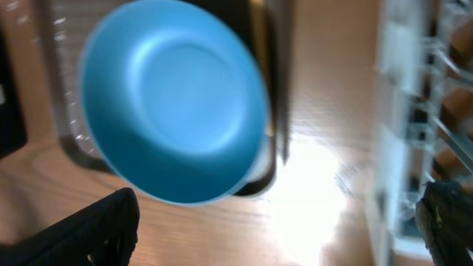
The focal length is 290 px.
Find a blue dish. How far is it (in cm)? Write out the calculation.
Position in the image: (174, 97)
Opposite edges: (174, 0), (174, 202)
Span in the image = 202 - 0 = 202 px
Actual span ≈ 20.1 cm
Distance from the camera = focal length · actual span / span in the image = 290 · 20.1 / 202 = 28.9 cm
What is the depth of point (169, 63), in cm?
31.0
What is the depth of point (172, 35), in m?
0.295
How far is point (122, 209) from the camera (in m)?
0.087
